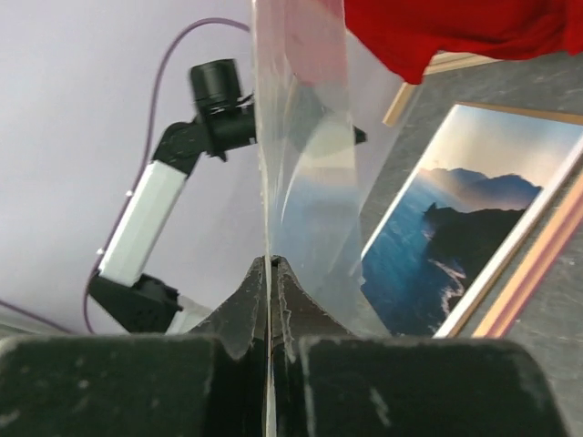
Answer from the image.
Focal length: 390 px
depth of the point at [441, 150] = 74.1 cm
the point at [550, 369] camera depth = 43.2 cm
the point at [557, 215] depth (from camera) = 49.4 cm
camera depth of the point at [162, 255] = 89.5 cm
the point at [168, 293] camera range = 60.4 cm
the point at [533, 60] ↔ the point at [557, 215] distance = 28.7 cm
